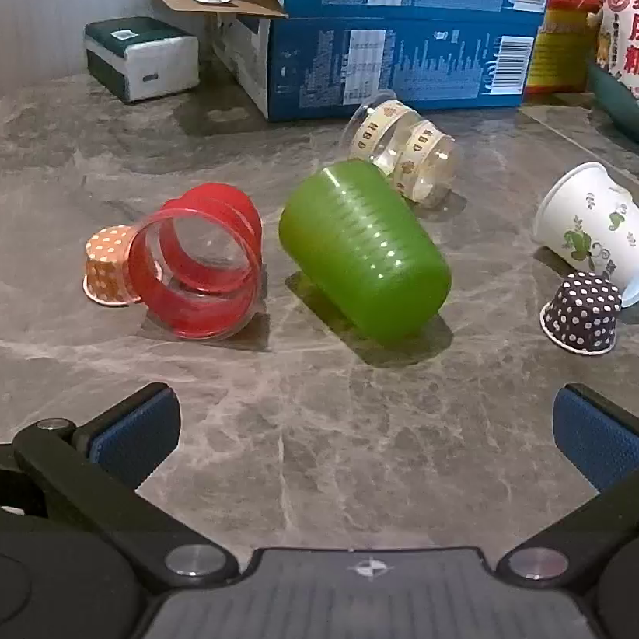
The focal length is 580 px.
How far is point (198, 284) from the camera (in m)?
0.32
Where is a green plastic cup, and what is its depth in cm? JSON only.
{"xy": [354, 235], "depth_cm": 28.7}
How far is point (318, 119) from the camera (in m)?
0.54
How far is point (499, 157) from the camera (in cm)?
51.2
